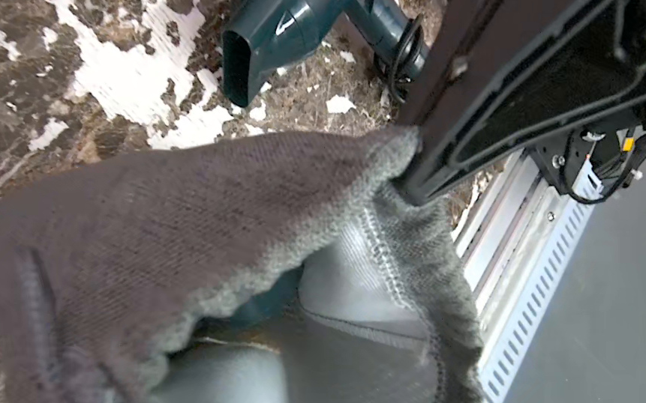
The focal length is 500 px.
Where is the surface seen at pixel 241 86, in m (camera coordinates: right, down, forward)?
(-0.055, -0.070, 0.338)

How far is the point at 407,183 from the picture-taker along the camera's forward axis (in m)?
0.125

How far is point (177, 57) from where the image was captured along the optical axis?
32.8cm

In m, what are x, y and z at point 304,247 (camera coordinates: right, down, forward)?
(-0.004, 0.009, 0.095)

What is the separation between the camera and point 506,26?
11.1 cm

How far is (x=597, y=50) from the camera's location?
0.439 feet

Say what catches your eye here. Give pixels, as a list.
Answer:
- dark teal hair dryer [261, 312]

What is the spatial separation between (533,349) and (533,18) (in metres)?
0.449

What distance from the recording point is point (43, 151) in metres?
0.279

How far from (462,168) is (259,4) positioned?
20.0 cm

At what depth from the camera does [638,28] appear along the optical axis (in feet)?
0.410

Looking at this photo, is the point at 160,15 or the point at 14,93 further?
the point at 160,15

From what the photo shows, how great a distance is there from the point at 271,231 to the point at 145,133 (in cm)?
24.1

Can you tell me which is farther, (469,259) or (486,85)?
(469,259)

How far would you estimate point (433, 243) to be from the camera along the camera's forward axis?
5.24 inches

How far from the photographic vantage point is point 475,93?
0.374 feet

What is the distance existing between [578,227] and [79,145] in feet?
1.624
